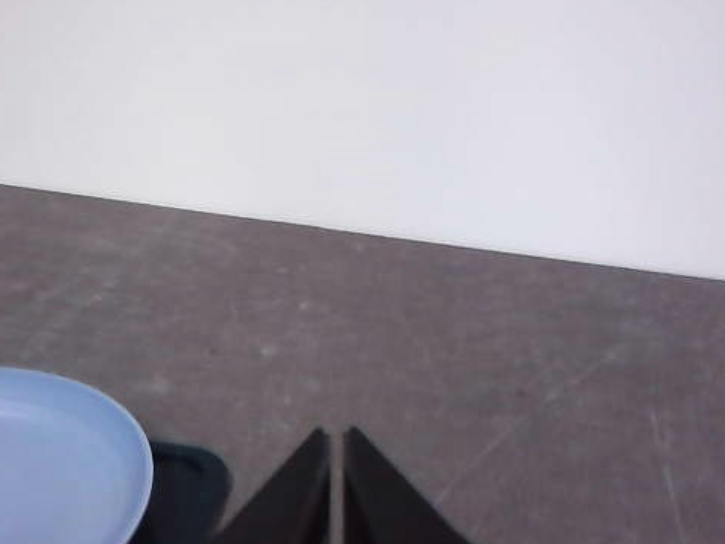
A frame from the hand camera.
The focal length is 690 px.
The point at (453, 461) has a depth from the camera of 0.425 metres.
In the comparison between the point at (420, 336) and the point at (269, 37), the closer to the camera is the point at (420, 336).
The distance from the camera to the point at (158, 449) is 0.385 metres.
Relative to the camera, the point at (420, 101) sits at a depth of 0.703 metres.
